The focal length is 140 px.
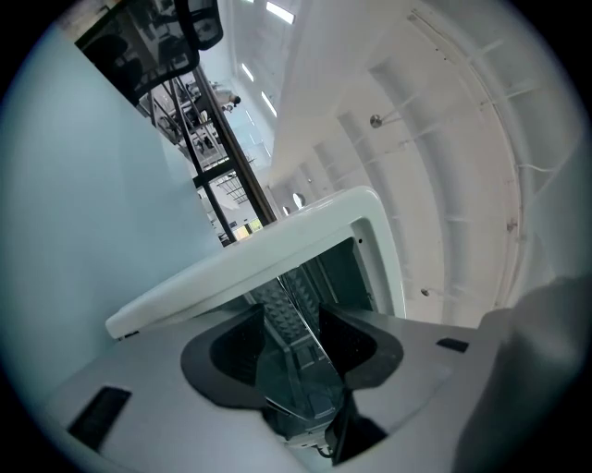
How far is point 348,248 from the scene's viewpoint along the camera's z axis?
104 millimetres

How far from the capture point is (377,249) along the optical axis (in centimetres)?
8.9

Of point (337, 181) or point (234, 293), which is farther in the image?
point (337, 181)

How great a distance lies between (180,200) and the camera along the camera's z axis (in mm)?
354

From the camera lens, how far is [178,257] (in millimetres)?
247

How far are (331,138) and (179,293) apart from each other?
463.2cm

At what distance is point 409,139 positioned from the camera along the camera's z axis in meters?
1.792

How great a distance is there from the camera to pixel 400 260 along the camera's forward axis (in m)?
3.458

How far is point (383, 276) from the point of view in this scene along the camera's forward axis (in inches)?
3.67

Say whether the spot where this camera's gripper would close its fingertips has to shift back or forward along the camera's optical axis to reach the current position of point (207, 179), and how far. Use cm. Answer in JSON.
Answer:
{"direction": "forward", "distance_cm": 50.9}

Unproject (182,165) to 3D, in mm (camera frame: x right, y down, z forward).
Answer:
(-467, -296, 452)

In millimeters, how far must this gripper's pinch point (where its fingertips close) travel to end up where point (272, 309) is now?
274

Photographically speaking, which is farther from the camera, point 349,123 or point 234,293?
point 349,123

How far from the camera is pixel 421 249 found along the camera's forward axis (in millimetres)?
2696

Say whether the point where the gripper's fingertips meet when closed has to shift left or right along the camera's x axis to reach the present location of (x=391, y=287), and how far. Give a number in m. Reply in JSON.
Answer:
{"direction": "right", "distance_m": 0.068}

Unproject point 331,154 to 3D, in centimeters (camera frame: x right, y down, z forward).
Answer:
(108.9, -248.4, 380.1)

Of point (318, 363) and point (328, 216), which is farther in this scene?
point (318, 363)

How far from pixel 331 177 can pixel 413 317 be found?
17.145ft

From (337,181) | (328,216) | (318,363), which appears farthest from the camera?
(337,181)

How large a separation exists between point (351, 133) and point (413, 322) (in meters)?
4.116

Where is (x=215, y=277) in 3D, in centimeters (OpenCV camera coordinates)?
(-4.7, 2.4, 7.5)

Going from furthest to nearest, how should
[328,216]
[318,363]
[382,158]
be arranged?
[382,158] → [318,363] → [328,216]

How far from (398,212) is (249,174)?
3589 millimetres

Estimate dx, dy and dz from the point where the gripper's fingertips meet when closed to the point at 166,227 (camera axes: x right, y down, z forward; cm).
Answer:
(-29.0, -7.4, 13.5)

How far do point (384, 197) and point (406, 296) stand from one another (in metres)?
3.194

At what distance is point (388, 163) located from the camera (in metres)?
2.504

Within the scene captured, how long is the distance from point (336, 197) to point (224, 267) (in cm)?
8.0
